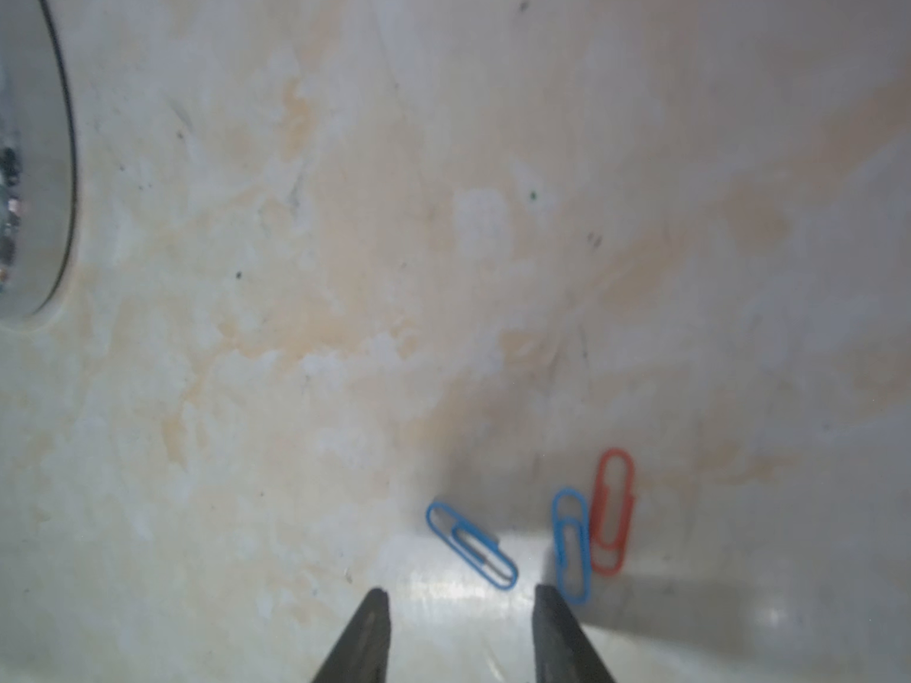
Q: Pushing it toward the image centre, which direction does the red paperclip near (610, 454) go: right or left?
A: left
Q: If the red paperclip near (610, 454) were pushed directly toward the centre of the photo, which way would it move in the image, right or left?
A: left
